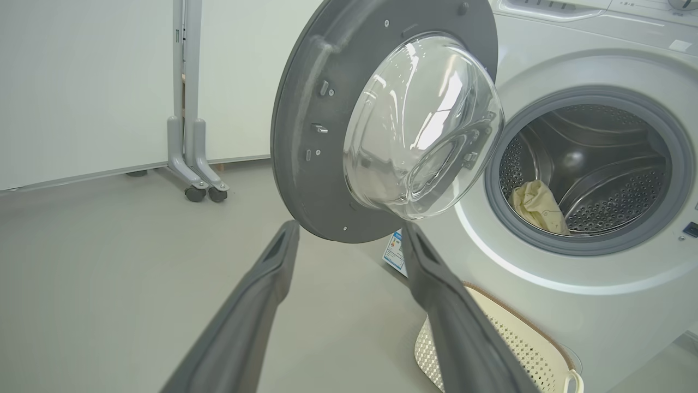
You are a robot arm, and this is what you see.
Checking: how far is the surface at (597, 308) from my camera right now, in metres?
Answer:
0.513
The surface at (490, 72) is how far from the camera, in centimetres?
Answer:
45.6
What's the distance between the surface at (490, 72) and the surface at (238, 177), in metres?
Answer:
0.997
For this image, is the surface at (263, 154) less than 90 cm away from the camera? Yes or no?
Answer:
no
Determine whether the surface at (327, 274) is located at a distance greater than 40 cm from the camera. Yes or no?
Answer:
yes
